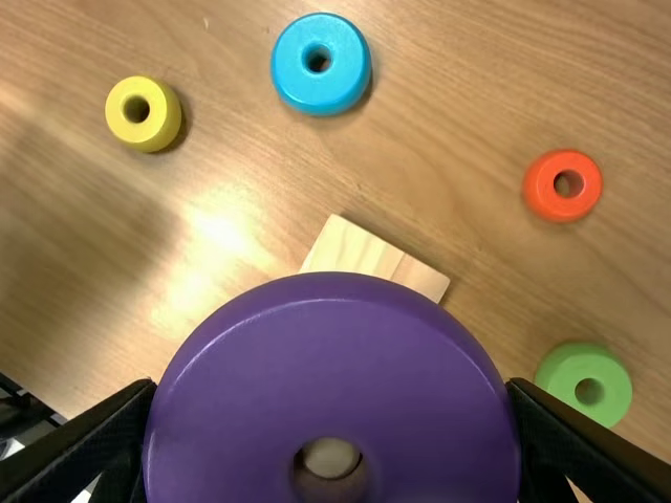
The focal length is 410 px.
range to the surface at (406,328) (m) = 0.075
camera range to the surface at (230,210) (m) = 0.277
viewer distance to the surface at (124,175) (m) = 0.284
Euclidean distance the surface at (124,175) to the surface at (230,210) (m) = 0.081
